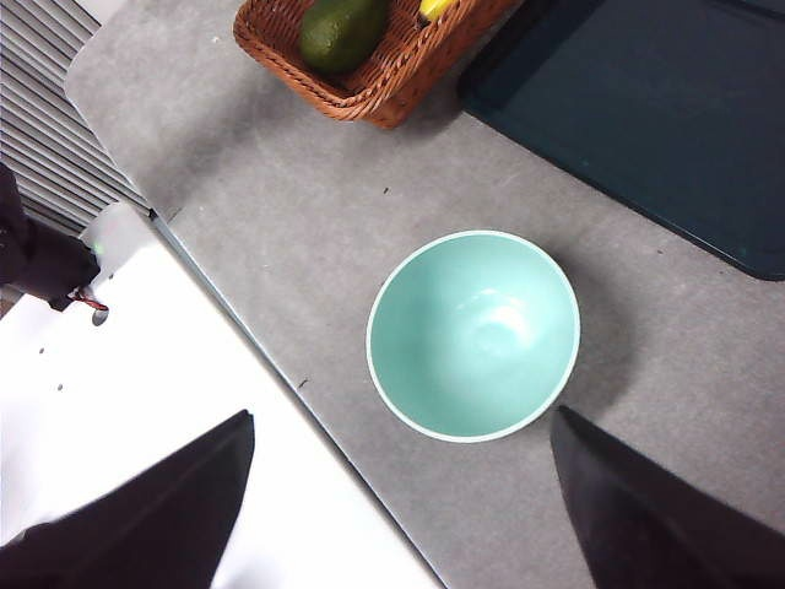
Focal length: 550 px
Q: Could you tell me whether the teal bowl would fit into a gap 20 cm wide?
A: Yes
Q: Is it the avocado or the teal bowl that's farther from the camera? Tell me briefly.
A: The avocado, it's more distant.
